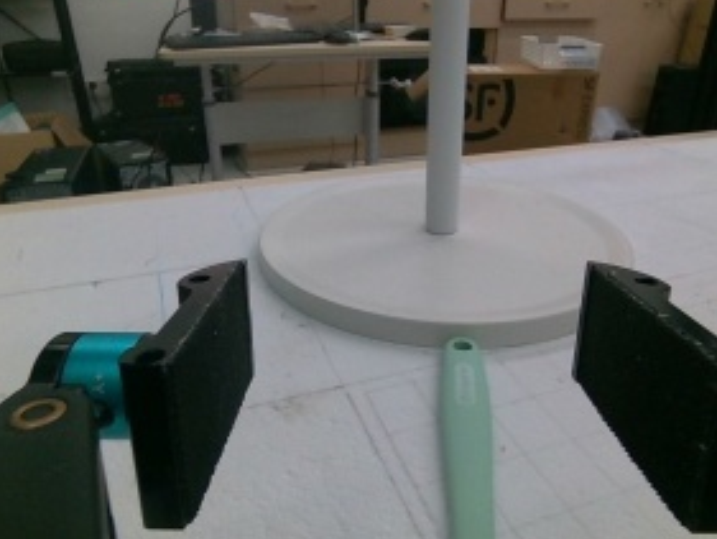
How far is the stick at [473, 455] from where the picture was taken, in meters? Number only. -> 0.18
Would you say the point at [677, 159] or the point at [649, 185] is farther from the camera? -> point at [677, 159]
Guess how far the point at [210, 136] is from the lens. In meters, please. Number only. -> 1.93
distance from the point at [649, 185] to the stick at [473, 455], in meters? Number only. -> 0.34
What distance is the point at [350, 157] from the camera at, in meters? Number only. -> 2.68
